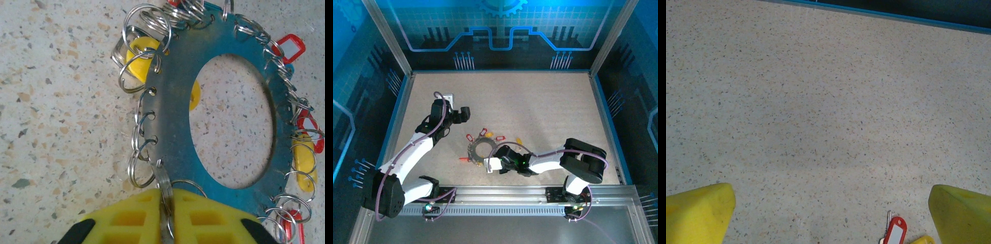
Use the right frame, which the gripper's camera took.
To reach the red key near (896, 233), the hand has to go right.
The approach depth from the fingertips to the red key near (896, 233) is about 8.9 centimetres.
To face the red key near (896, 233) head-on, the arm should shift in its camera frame down.
